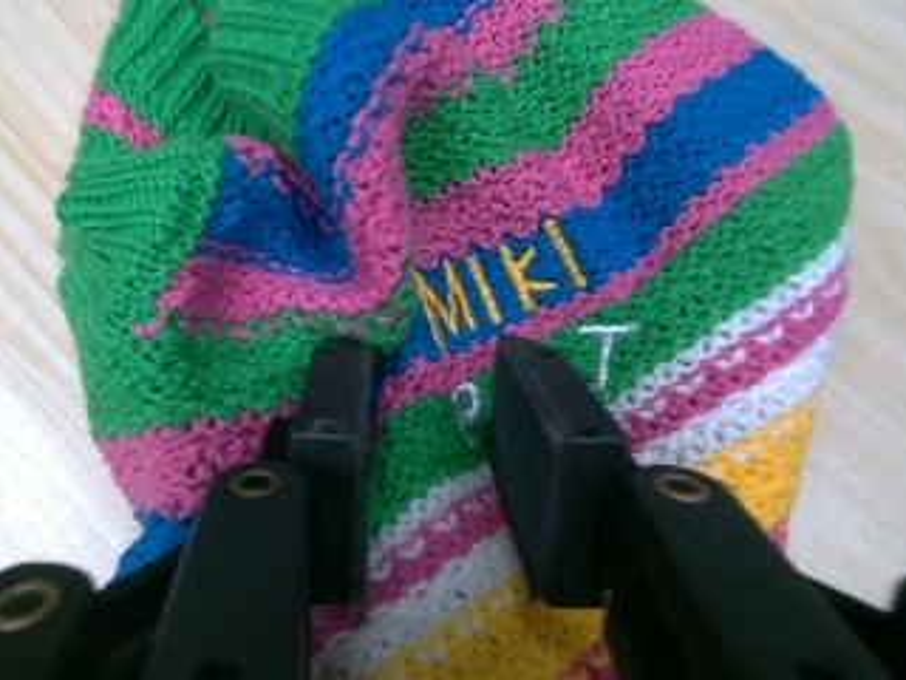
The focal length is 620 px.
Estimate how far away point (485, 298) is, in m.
0.098
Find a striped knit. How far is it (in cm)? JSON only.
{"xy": [564, 171], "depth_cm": 9.9}
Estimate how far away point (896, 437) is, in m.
0.116
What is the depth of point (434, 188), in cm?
10.0
